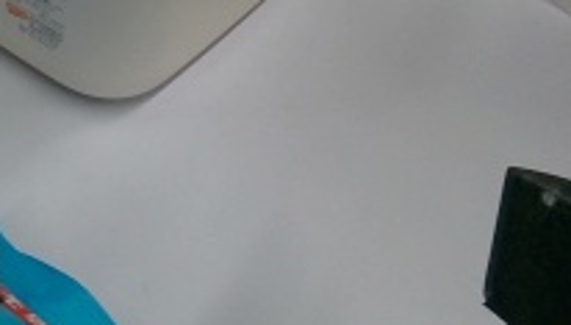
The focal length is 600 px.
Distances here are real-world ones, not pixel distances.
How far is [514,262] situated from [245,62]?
21.2cm

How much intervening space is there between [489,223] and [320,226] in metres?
0.081

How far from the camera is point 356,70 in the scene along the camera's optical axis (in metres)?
0.314

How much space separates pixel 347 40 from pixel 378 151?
0.076m

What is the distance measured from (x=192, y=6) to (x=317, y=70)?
9.8 cm

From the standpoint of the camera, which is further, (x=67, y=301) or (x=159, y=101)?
(x=159, y=101)

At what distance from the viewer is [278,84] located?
0.943 ft

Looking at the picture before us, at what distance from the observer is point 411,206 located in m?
0.267

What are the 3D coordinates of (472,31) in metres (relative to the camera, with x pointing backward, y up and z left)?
(-0.375, 0.077, -0.108)

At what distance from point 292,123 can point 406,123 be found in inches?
2.38

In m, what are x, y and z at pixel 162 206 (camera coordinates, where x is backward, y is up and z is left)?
(-0.222, -0.017, 0.046)

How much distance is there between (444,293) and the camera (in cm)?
24.4

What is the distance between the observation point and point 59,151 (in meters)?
0.220

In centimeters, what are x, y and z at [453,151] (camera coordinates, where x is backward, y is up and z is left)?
(-29.9, 0.5, -7.7)

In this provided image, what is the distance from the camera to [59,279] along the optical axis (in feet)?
0.506

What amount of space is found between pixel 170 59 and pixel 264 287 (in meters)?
0.096

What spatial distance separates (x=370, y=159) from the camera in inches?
10.89

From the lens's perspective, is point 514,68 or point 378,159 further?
point 514,68

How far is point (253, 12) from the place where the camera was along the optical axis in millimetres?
318

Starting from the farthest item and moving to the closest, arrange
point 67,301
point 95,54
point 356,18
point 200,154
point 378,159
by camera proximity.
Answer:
point 356,18 → point 378,159 → point 200,154 → point 95,54 → point 67,301

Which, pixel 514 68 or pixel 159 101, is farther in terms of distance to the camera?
pixel 514 68

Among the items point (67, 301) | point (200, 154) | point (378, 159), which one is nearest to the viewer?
point (67, 301)

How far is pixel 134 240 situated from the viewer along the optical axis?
20.9 cm
